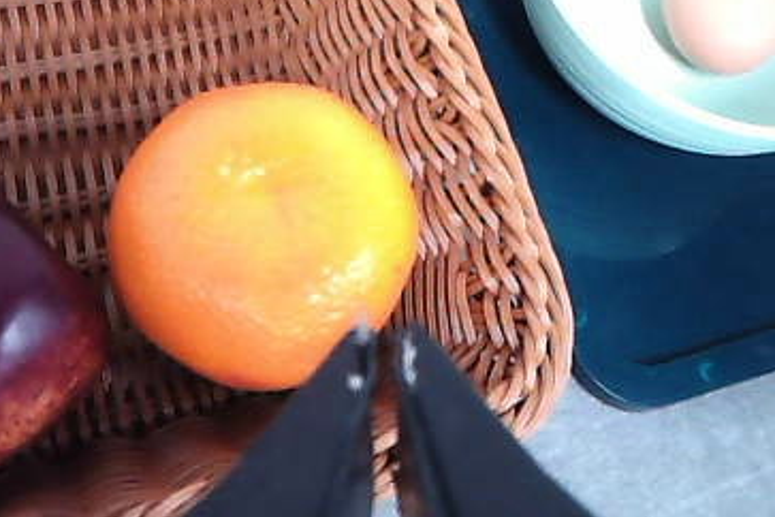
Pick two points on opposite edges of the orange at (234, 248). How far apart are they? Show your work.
Physical span: about 7.5 cm
Endpoints: (135, 319), (386, 140)
Span in the image = sqrt((386 - 135)^2 + (319 - 140)^2) = 308 px
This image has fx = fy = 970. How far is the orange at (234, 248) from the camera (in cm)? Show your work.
Depth = focal length * physical span / span in the image = 970 * 7.5 / 308 = 23.6 cm
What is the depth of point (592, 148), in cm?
33.5
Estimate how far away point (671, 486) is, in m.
0.293
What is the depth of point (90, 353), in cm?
22.1
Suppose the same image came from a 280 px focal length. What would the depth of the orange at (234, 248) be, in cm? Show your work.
Depth = focal length * physical span / span in the image = 280 * 7.5 / 308 = 6.8 cm
